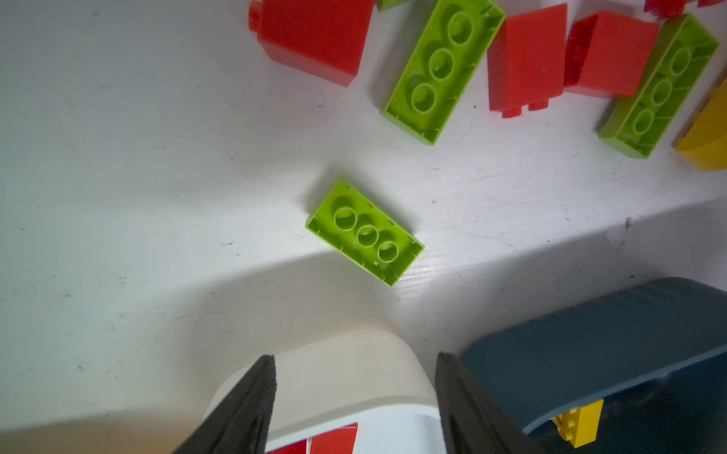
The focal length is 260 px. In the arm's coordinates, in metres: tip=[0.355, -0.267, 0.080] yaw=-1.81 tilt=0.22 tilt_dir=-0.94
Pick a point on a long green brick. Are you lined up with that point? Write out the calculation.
Long green brick: at (347, 221)
Where the gripper would land: (339, 273)
Error right in the picture ~ 0.004 m
Error up in the picture ~ 0.035 m
Picture right, in the arm's axes = (cos(yaw), sin(yaw)) = (cos(-1.81), sin(-1.81)) = (-0.237, -0.972)
Picture up, in the arm's axes = (-sin(yaw), cos(yaw)) = (0.972, -0.237)
Move = error right * picture right + error up * picture up = 0.004 * (-0.237, -0.972) + 0.035 * (0.972, -0.237) = (0.033, -0.012) m
Target = tip + move = (0.355, -0.267) + (0.033, -0.012) = (0.388, -0.279) m
Distance to move = sqrt(0.033**2 + (-0.012)**2) = 0.035 m
Lined up (within 0.02 m)? 0.035 >= 0.02, so no
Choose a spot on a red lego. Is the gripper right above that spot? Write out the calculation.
Red lego: at (311, 33)
Where the gripper would land: (339, 273)
Error right in the picture ~ -0.011 m
Error up in the picture ~ 0.112 m
Picture right, in the arm's axes = (cos(yaw), sin(yaw)) = (cos(-1.81), sin(-1.81)) = (-0.237, -0.972)
Picture up, in the arm's axes = (-sin(yaw), cos(yaw)) = (0.972, -0.237)
Move = error right * picture right + error up * picture up = -0.011 * (-0.237, -0.972) + 0.112 * (0.972, -0.237) = (0.111, -0.016) m
Target = tip + move = (0.355, -0.267) + (0.111, -0.016) = (0.466, -0.283) m
Distance to move = sqrt(0.111**2 + (-0.016)**2) = 0.112 m
Lined up (within 0.02 m)? 0.112 >= 0.02, so no
